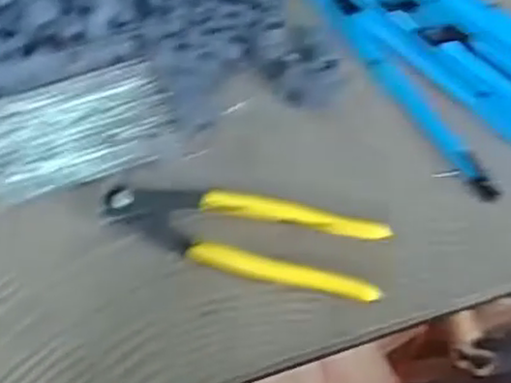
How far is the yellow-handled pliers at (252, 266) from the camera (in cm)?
40.8
